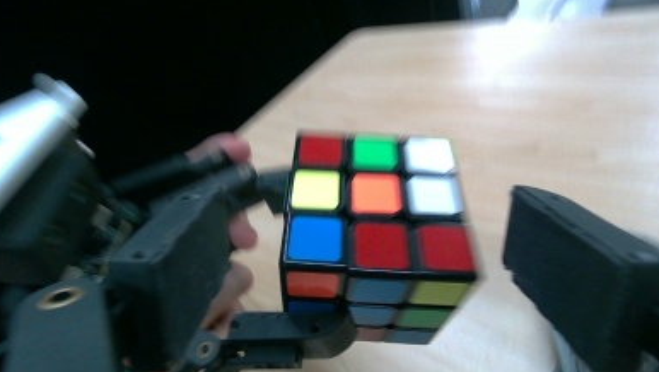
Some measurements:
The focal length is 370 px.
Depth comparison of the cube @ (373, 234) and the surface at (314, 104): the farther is the surface at (314, 104).
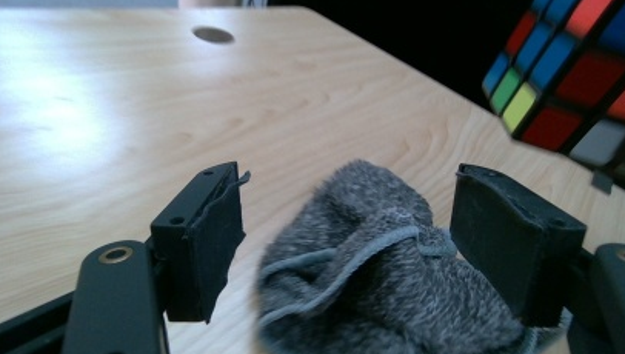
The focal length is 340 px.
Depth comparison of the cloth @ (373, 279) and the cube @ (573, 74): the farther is the cloth.
